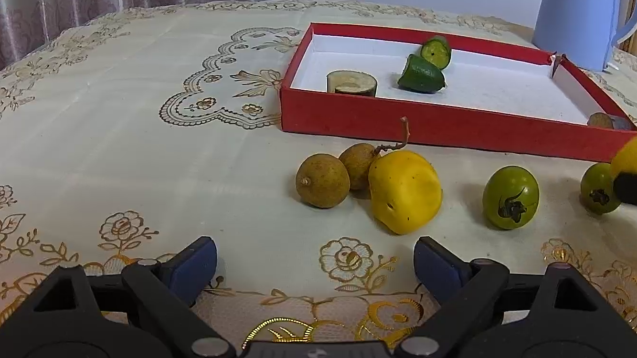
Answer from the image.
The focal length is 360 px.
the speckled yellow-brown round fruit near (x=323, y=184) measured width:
0.028 meters
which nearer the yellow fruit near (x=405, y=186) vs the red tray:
the yellow fruit
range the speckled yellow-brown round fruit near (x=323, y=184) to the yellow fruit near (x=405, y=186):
0.041 meters
